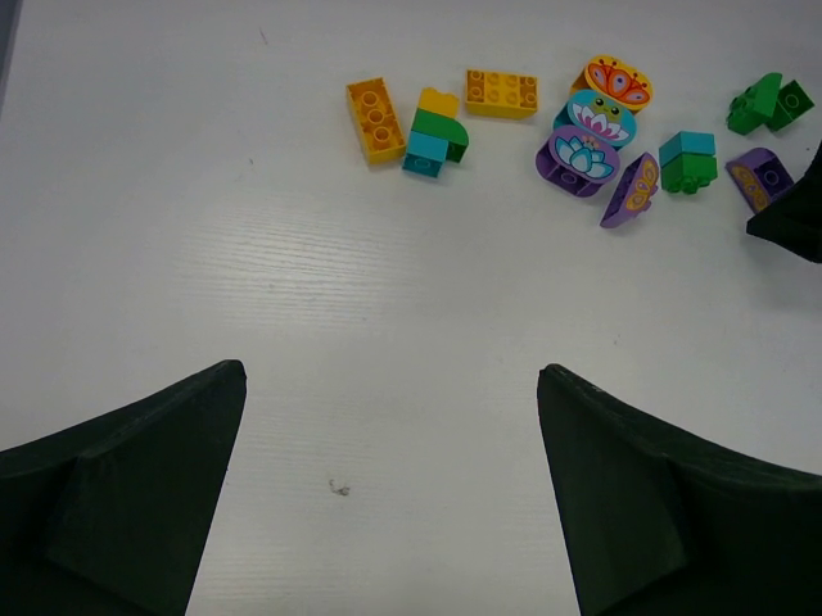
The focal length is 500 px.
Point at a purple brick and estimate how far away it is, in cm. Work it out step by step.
Location: (637, 186)
Endpoints: (620, 224), (652, 156)
Apparent size = √((652 - 620)² + (224 - 156)²) = 75 px
Physical size ≈ 6.1 cm
Depth = focal length × physical size / apparent size = 500 × 6.1 / 75 = 40.7 cm
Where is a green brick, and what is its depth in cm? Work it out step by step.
Location: (689, 172)
Endpoints: (689, 153), (689, 193)
Apparent size = 193 - 153 = 40 px
Physical size ≈ 3.3 cm
Depth = focal length × physical size / apparent size = 500 × 3.3 / 40 = 41.2 cm
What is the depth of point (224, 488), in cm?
36.0
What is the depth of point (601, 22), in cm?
46.7
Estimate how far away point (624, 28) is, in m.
0.469
